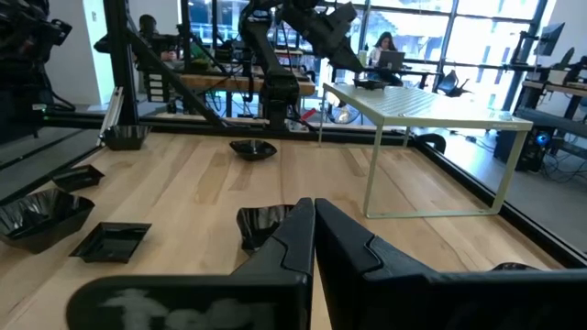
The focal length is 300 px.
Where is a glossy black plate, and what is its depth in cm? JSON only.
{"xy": [253, 150], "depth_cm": 63.3}
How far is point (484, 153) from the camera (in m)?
3.53
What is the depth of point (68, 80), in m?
3.54
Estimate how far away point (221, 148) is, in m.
0.67
